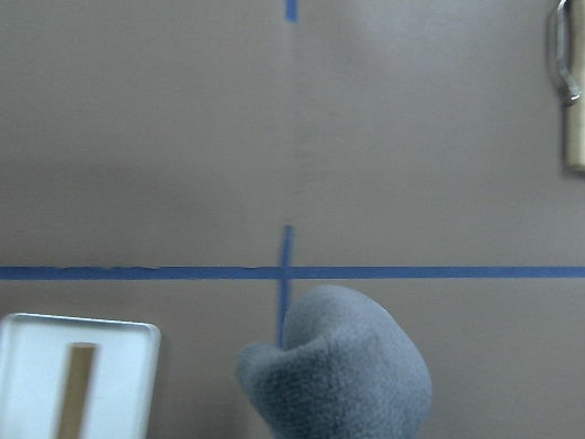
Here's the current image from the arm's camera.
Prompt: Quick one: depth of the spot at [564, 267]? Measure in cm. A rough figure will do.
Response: Close to 44 centimetres.

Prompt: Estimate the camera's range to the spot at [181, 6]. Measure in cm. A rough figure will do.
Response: Maybe 41 centimetres.

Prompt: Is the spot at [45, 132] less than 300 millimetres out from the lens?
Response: No

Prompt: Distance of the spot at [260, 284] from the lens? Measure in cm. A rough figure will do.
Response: Close to 40 centimetres.

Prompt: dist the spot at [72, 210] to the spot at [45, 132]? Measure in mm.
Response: It's about 61 millimetres.

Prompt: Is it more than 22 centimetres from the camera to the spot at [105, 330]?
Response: Yes

